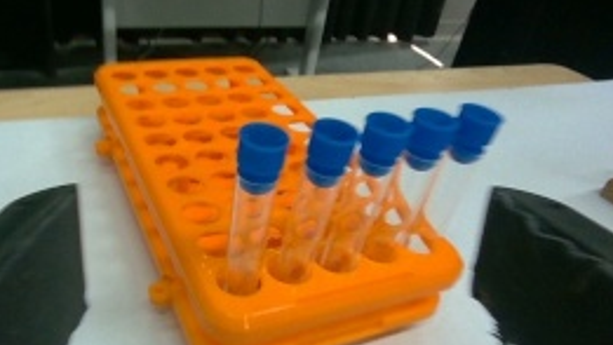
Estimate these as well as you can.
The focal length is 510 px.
Query: The blue cap at (261, 151) — how wide is it in reality, in mm? A rough figure will do. Number only.
Result: 14
Query: If you measured the blue cap at (261, 151) with a tape, what would you get along its longest side, in mm? A rough figure will do. Number only.
Result: 23
Query: how far is the blue-capped tube at (334, 134) from the blue cap at (261, 151) in real life
(in mm) A rough figure will do. Number only.
Result: 26
Query: Would you say the orange rack at (179, 104) or the blue-capped tube at (334, 134) is farther from the camera?
Result: orange rack
Query: Compute the depth of the blue cap at (261, 151) in camera coordinates. (in mm) A rough figure will do. Number only.
Result: 161
